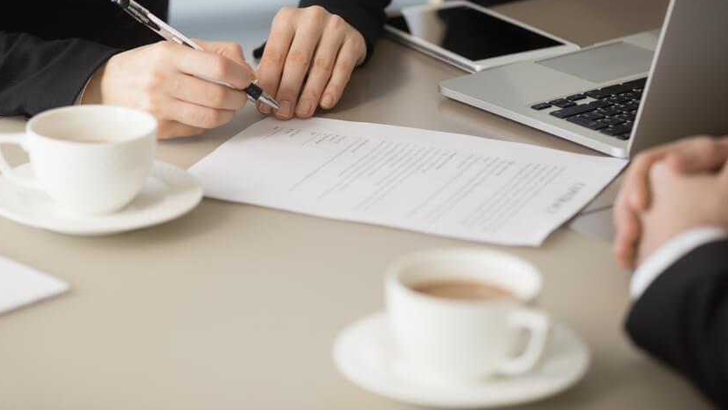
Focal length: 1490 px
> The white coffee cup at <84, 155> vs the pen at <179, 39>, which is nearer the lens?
white coffee cup
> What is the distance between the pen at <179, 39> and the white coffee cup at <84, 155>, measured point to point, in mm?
262
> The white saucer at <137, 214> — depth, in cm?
95.0
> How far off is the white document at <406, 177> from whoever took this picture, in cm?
102.6
